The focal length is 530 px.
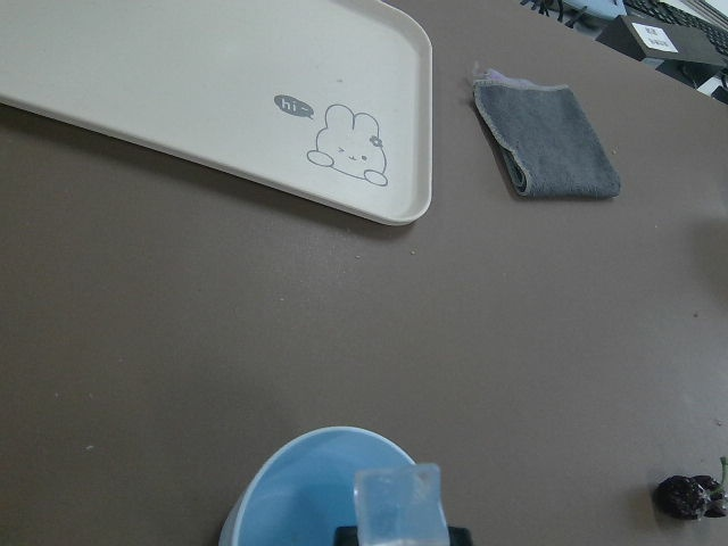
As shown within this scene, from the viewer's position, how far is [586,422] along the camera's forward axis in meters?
0.351

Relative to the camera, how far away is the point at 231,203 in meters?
0.314

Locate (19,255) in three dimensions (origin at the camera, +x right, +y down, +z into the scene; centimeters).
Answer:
(-16.5, -1.0, 25.3)

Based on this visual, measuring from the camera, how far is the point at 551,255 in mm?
411

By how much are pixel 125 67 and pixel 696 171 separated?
0.563m

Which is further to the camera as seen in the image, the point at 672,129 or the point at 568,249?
the point at 672,129

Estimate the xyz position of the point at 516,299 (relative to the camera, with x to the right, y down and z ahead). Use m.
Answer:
(0.108, 0.017, 0.375)

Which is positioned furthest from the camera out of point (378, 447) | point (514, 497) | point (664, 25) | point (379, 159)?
point (664, 25)

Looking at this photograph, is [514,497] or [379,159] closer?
[514,497]

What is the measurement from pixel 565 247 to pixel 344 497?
27.7 centimetres

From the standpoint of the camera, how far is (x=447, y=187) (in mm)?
397

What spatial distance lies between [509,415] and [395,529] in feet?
0.635

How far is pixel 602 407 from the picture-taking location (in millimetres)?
363

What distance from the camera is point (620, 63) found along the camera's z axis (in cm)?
61.0

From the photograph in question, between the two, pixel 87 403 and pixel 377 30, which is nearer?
pixel 87 403

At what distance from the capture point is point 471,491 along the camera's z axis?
0.295 meters

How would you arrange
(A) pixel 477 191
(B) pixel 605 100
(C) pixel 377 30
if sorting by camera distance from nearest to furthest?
(A) pixel 477 191 < (C) pixel 377 30 < (B) pixel 605 100

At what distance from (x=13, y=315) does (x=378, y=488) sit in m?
0.188

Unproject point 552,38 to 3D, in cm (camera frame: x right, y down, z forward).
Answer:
(20.1, -25.6, 56.7)

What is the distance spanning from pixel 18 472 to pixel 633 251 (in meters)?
0.456

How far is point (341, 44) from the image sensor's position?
1.367ft

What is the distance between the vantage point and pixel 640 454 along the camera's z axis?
359 mm

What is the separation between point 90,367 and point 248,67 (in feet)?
0.746
